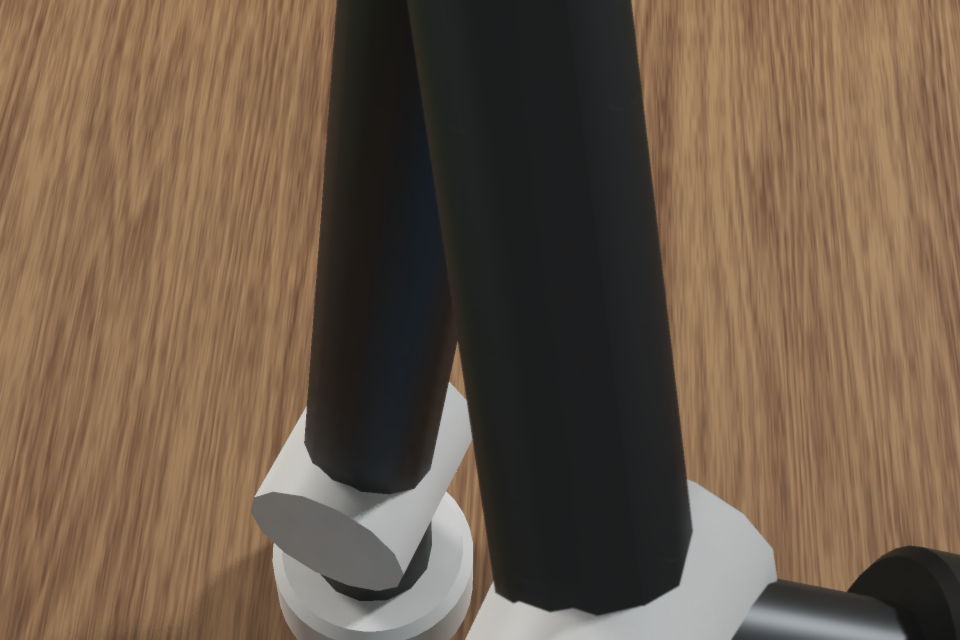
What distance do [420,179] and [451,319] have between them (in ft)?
0.273

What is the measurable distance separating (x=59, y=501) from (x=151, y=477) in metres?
0.039

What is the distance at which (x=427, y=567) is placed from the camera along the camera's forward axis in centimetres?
70.6

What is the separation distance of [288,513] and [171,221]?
0.802ft

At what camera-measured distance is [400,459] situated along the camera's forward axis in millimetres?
604

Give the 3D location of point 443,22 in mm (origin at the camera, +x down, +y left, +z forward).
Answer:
(-58, 7, 360)

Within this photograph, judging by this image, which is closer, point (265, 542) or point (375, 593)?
point (375, 593)

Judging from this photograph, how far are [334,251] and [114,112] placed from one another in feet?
1.298

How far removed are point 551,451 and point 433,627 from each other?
33.5 centimetres

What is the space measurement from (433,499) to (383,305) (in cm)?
14.4

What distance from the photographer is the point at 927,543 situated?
754 mm

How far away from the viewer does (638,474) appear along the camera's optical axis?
38.2 centimetres

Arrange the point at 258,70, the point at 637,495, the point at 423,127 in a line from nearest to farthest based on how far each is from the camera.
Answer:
the point at 637,495 → the point at 423,127 → the point at 258,70

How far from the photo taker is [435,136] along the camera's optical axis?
37.4cm

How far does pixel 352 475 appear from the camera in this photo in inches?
24.13

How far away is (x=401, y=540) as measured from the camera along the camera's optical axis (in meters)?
0.627

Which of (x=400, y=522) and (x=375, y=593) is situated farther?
(x=375, y=593)

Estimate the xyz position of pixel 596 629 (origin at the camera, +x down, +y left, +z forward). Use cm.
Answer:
(6.5, -2.4, 38.5)

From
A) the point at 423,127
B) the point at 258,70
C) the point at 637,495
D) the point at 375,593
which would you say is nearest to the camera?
the point at 637,495

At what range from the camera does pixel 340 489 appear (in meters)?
0.620

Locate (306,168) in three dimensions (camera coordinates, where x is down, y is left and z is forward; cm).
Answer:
(-7.1, 8.1, 85.6)

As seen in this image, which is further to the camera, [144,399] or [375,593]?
[144,399]

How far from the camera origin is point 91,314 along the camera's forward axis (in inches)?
31.89
